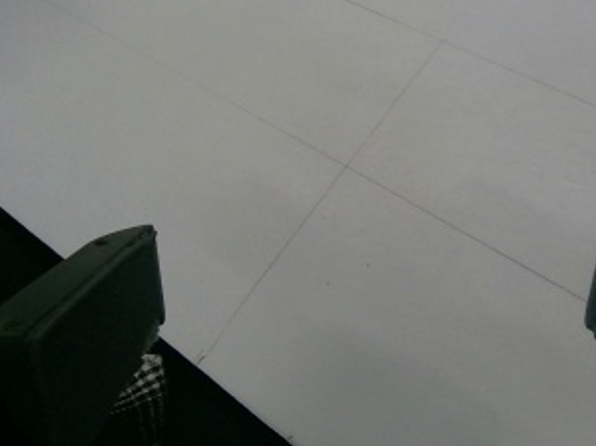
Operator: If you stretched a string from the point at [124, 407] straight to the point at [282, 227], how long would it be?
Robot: My estimate is 96 millimetres.
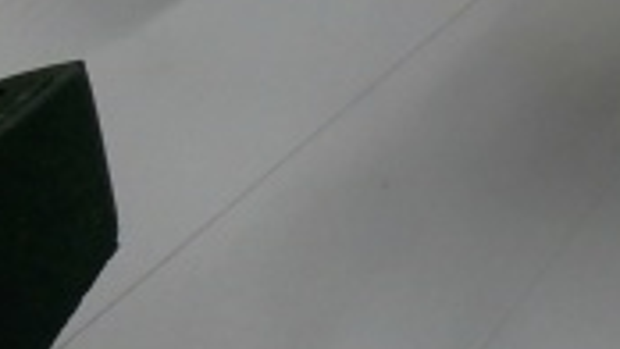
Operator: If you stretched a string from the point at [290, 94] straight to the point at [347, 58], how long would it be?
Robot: My estimate is 28 millimetres.
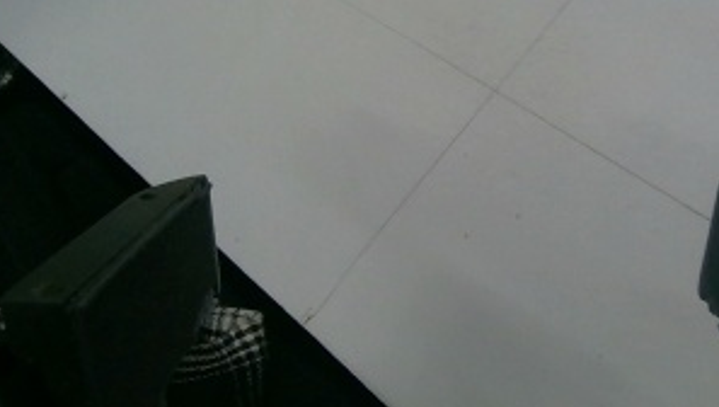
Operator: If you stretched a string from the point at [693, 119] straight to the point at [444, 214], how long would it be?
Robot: My estimate is 93 millimetres.
